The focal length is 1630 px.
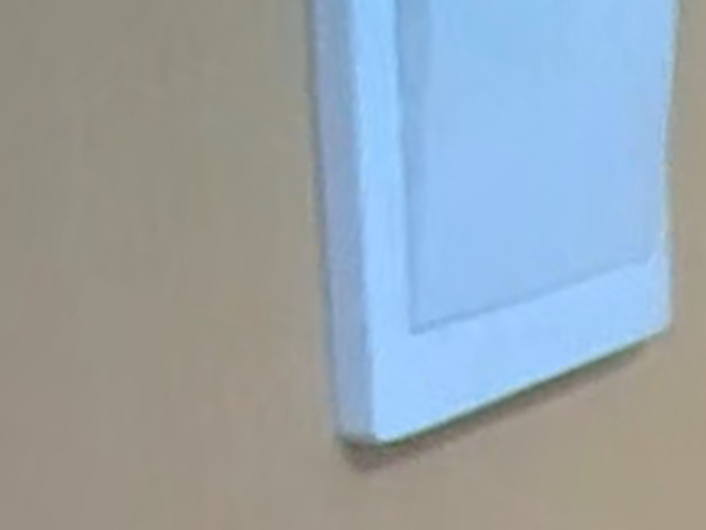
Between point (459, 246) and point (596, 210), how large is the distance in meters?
0.04

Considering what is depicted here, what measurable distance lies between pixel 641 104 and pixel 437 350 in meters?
0.06

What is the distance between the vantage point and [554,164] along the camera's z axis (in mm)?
243

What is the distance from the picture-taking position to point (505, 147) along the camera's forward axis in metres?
0.23

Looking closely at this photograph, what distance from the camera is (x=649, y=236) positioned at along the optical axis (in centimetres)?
27.2

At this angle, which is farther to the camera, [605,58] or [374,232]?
[605,58]

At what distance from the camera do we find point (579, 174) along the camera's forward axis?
0.820 feet

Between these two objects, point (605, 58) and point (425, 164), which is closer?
point (425, 164)

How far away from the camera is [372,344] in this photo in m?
0.21

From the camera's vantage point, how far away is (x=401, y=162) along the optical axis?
0.704 ft

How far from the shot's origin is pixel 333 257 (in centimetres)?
21.3

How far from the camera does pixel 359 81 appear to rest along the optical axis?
0.690 feet

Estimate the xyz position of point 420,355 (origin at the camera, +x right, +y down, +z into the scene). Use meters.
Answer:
(0.009, 0.012, 0.223)

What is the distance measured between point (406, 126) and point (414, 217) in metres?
0.01

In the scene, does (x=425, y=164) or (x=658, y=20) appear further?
(x=658, y=20)

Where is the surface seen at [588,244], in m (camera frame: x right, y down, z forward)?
(0.037, -0.003, 0.257)

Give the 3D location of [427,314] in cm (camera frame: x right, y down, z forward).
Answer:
(1.0, 0.7, 22.2)

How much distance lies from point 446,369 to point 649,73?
66 millimetres

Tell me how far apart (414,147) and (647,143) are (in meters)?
0.07

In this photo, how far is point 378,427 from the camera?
0.714ft
